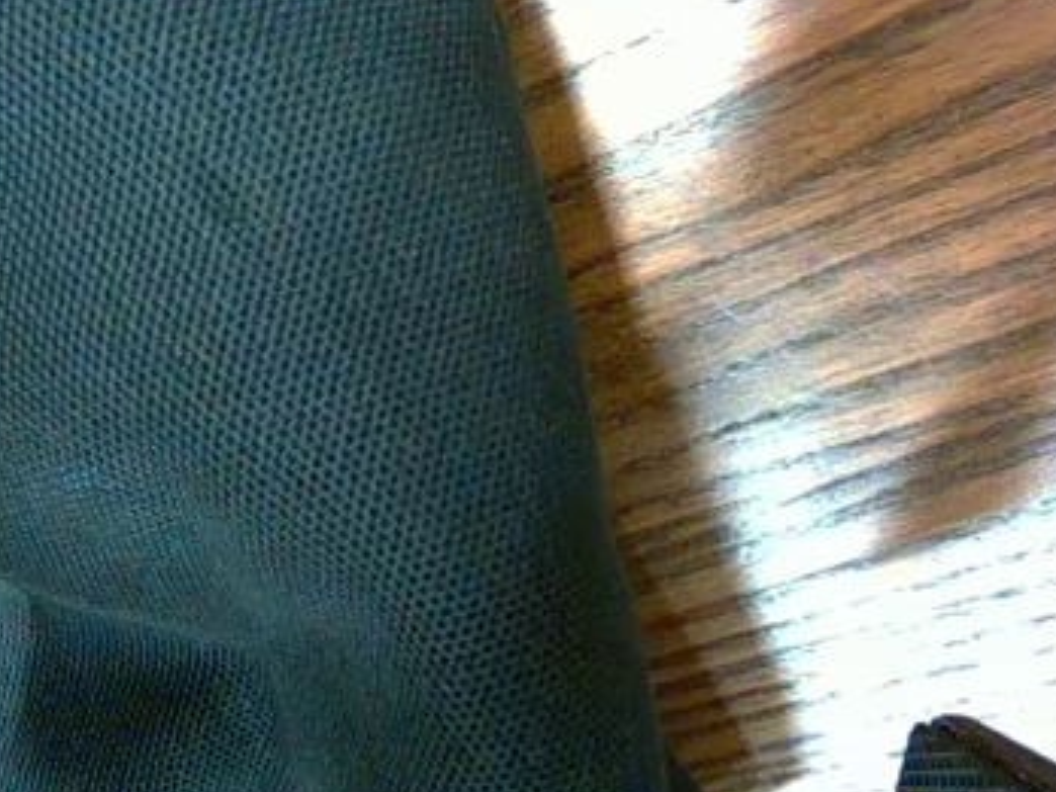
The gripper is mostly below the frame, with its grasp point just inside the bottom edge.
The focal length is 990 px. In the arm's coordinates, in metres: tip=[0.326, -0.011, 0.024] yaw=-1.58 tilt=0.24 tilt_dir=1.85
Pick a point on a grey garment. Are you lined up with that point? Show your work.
Grey garment: at (31, 408)
Spot straight below the gripper: (439, 753)
Offset right in the picture ≈ -0.046 m
Offset up in the picture ≈ 0.027 m
Picture right, in the arm's axes = (cos(yaw), sin(yaw)) = (cos(-1.58), sin(-1.58)) = (-0.009, -1.000)
Picture up, in the arm's axes = (-sin(yaw), cos(yaw)) = (1.000, -0.009)
Move = offset right × picture right + offset up × picture up = -0.046 × (-0.009, -1.000) + 0.027 × (1.000, -0.009) = (0.027, 0.046) m
Target = tip + move = (0.326, -0.011) + (0.027, 0.046) = (0.353, 0.035) m
Distance to move = √(0.027² + 0.046²) = 0.053 m
Lined up (within 0.02 m)? 0.053 ≥ 0.02, so no
